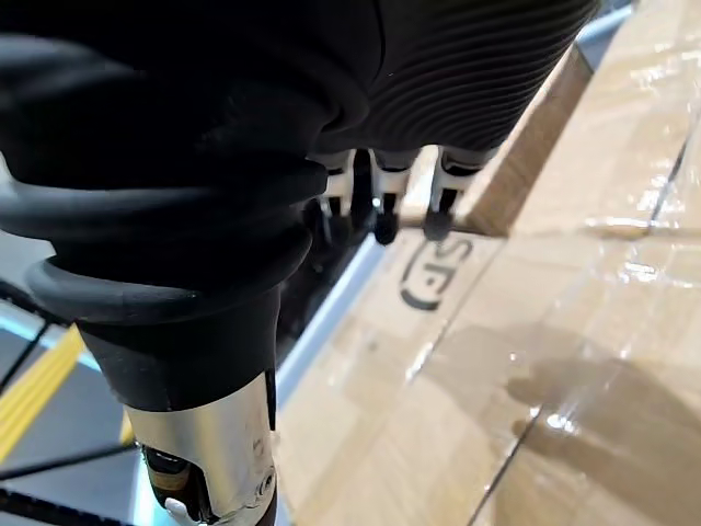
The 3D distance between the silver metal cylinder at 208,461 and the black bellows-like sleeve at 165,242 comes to 54 millimetres.
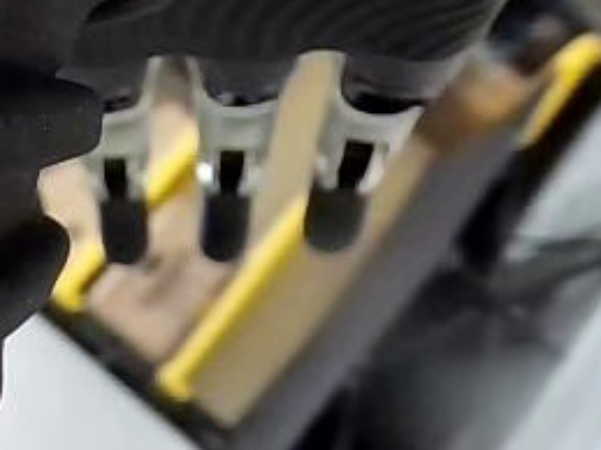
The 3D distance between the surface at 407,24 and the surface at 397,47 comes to 6 millimetres.
